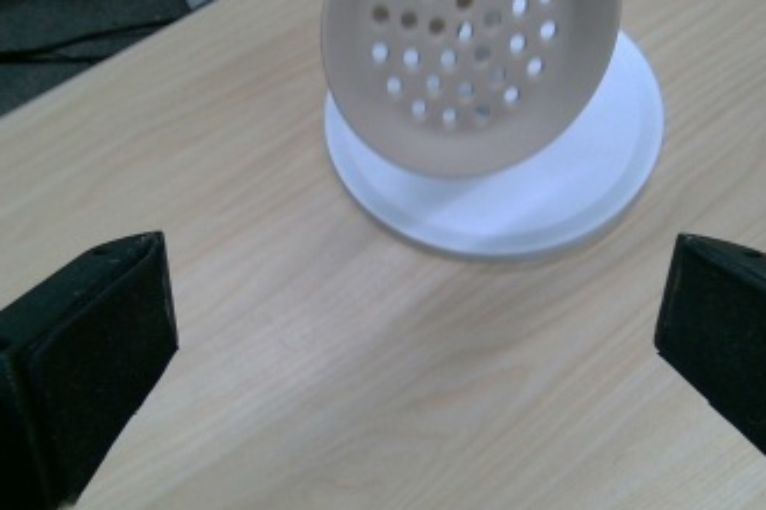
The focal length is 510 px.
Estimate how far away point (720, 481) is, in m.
0.23
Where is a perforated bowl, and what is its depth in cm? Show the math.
Pixel: (467, 54)
Endpoints: (326, 74), (602, 74)
Apparent span = 602 − 326 = 276 px
Real span ≈ 10.4 cm
Depth = focal length × real span / apparent span = 510 × 10.4 / 276 = 19.2 cm
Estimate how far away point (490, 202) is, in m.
0.29
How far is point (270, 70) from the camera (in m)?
0.36
